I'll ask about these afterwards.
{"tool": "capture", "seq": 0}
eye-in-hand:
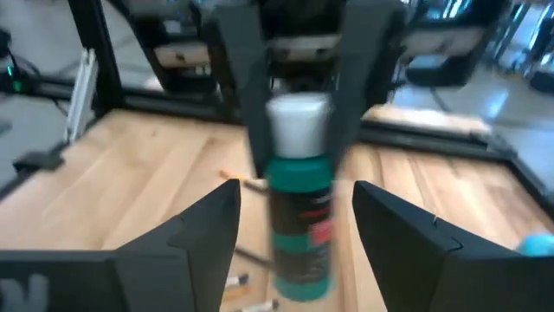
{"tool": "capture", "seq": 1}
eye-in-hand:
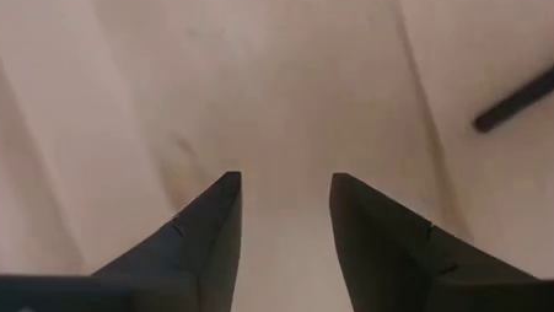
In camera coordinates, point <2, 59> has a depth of 13.5 centimeters.
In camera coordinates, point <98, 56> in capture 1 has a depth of 13.2 centimeters.
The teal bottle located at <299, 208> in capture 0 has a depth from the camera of 10.7 centimeters.
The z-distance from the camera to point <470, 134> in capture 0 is 53.5 centimeters.
